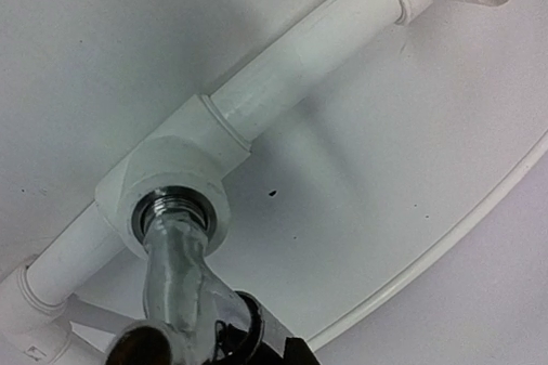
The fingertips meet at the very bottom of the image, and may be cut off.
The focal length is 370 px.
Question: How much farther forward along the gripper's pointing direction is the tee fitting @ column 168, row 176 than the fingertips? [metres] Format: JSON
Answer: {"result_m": 0.041}

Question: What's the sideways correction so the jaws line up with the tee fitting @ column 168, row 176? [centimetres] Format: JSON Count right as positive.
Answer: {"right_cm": -2.2}

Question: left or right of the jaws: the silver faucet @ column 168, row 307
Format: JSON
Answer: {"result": "left"}

